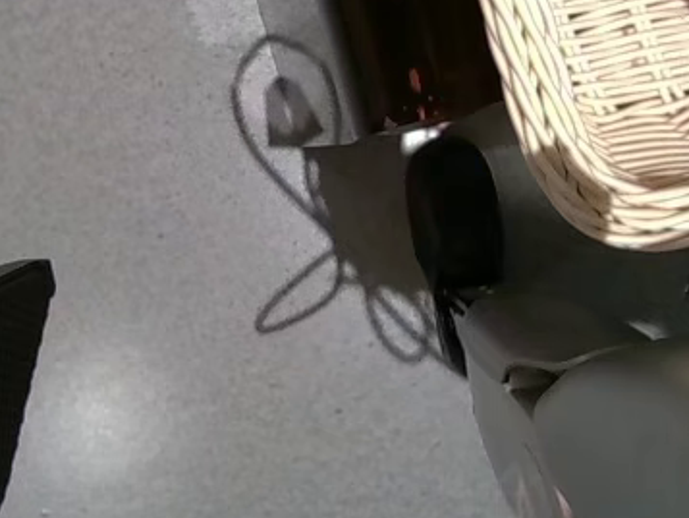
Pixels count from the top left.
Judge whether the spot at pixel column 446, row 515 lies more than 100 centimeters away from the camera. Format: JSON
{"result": false}
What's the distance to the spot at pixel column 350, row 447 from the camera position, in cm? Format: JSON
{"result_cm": 64.9}
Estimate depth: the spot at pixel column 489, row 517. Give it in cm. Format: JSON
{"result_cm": 65.4}
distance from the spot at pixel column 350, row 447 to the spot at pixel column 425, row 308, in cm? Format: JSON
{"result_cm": 13.8}
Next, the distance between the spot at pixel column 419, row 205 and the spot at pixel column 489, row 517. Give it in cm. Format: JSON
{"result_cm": 27.0}
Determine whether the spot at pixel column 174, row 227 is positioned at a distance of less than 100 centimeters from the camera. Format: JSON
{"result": true}
